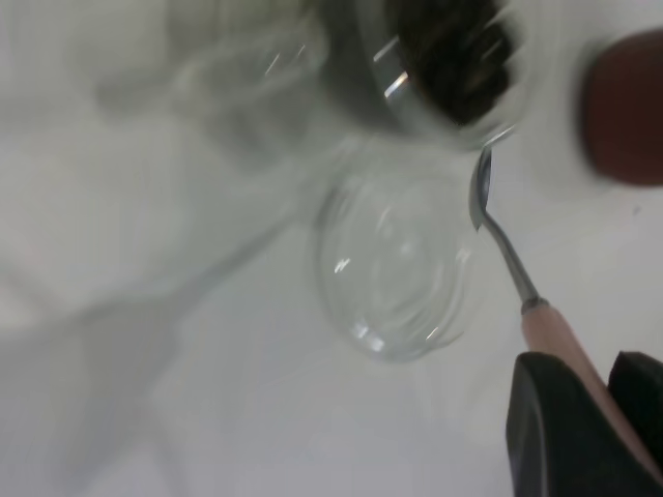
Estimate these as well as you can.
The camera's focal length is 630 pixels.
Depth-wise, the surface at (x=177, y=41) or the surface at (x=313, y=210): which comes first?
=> The surface at (x=177, y=41) is closer to the camera.
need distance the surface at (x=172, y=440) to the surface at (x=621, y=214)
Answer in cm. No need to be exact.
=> ~34 centimetres
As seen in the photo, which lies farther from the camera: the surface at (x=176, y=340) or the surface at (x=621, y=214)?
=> Probably the surface at (x=621, y=214).
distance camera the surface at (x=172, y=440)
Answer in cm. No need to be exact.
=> It's roughly 22 centimetres from the lens.
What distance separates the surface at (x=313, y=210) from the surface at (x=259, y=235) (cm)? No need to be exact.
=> About 3 centimetres apart.
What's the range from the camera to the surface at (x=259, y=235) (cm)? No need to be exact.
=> Around 25 centimetres.
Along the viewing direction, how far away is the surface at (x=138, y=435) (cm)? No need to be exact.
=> The depth is 22 centimetres.
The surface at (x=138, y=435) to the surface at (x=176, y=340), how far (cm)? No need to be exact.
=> Just about 3 centimetres.
